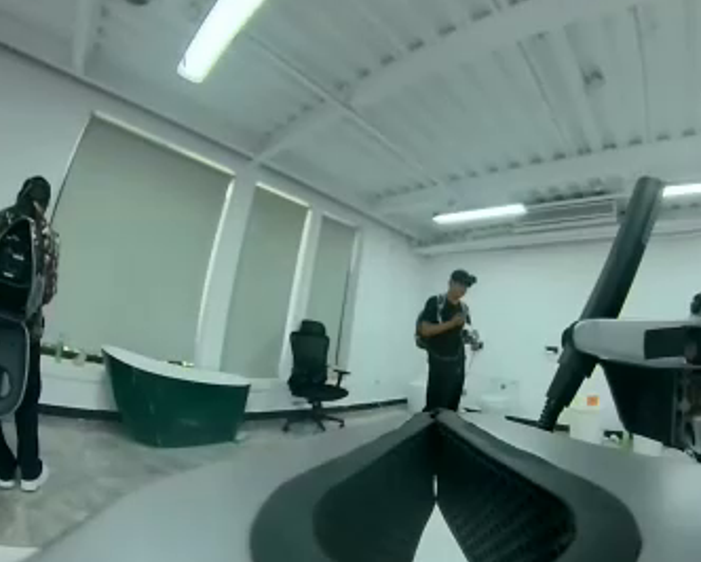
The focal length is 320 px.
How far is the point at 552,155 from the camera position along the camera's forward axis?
2.81m

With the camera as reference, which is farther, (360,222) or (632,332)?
(360,222)

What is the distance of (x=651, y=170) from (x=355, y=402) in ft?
15.56

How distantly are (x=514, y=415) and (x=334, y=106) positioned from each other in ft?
14.73

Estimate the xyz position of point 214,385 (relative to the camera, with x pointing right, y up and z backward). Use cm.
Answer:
(-125.4, -94.7, -285.7)

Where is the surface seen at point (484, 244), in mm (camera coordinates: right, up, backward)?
(2035, 557, -4511)

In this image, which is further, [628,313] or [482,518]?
[628,313]

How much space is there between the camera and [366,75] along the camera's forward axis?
7.744 feet

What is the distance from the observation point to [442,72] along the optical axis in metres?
2.13

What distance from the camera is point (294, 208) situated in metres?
4.25

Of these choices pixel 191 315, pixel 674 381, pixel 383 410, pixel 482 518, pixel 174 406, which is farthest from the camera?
pixel 383 410

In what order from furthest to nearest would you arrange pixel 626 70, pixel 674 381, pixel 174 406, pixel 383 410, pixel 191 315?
pixel 383 410, pixel 191 315, pixel 174 406, pixel 626 70, pixel 674 381

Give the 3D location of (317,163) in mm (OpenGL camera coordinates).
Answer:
(-453, 1487, -3948)

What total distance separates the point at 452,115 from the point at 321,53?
4.259 ft

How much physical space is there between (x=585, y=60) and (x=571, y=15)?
2.141ft

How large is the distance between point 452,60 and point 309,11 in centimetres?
107.6

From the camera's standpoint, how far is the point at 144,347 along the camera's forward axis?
10.354ft

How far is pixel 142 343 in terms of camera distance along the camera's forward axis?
3147mm

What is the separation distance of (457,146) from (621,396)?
339.9cm

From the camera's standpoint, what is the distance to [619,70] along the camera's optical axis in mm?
1520

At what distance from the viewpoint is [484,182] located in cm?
344.3

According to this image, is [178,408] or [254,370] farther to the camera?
[254,370]

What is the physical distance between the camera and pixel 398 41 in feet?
6.38
